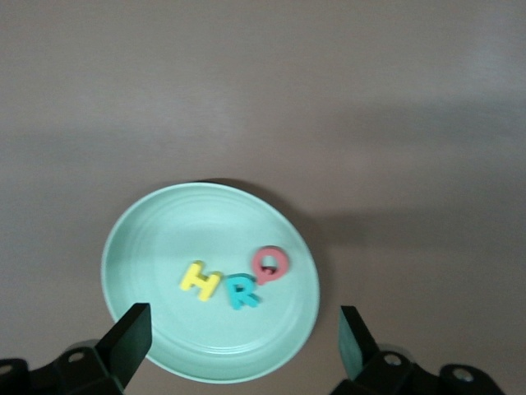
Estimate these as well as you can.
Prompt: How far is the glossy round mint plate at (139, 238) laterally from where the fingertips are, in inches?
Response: left: 4.3 in

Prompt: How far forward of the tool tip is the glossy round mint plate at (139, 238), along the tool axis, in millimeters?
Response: approx. 137 mm

